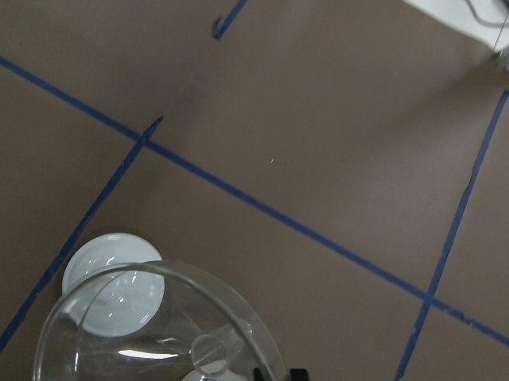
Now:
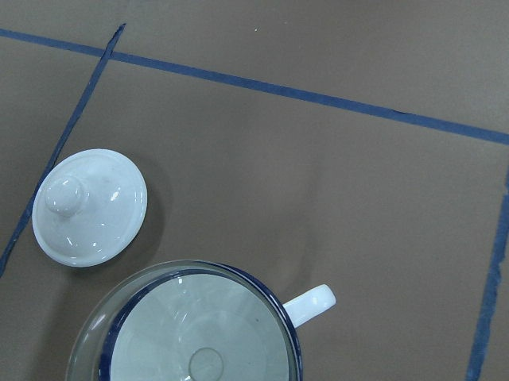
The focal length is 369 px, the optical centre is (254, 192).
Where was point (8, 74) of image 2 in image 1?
[43, 132]
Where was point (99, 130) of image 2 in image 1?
[127, 211]
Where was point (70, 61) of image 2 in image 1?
[107, 137]
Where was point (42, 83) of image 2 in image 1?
[77, 152]
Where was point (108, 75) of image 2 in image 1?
[141, 161]
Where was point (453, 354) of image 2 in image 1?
out of view
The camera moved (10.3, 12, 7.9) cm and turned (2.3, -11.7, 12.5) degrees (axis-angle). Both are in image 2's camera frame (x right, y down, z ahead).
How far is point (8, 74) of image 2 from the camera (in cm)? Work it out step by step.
Same point in image 1: (43, 132)
Lens distortion: small
Without the rotation = (43, 132) rotated by (-2.3, 11.7, -12.5) degrees = (128, 187)
Parallax in x = 128 − 8 = 120 px
Pixels from centre = 128 − 254 = -126 px
Depth = (focal length × move right − pixels from centre × move ahead) ÷ parallax = (369 × 10.3 − (-126) × 7.9) ÷ 120 = (3800.7 − (-995.4)) ÷ 120 = 4796.1 ÷ 120 = 40.0 cm
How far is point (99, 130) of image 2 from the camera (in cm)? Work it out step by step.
Same point in image 1: (127, 211)
Lens distortion: small
Without the rotation = (127, 211) rotated by (-2.3, 11.7, -12.5) degrees = (214, 243)
Parallax in x = 214 − 99 = 115 px
Pixels from centre = 214 − 254 = -40 px
Depth = (focal length × move right − pixels from centre × move ahead) ÷ parallax = (369 × 10.3 − (-40) × 7.9) ÷ 115 = (3800.7 − (-316)) ÷ 115 = 4116.7 ÷ 115 = 35.8 cm
